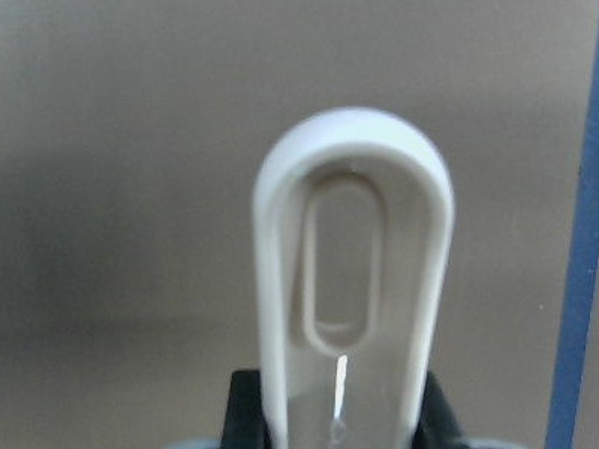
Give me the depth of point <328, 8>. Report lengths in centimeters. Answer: 19.4 centimeters
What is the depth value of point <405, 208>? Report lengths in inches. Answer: 4.9 inches
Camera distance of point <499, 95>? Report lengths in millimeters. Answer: 203 millimeters
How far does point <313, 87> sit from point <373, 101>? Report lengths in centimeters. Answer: 1.8 centimeters
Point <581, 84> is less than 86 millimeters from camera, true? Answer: No
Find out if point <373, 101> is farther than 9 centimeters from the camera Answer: Yes
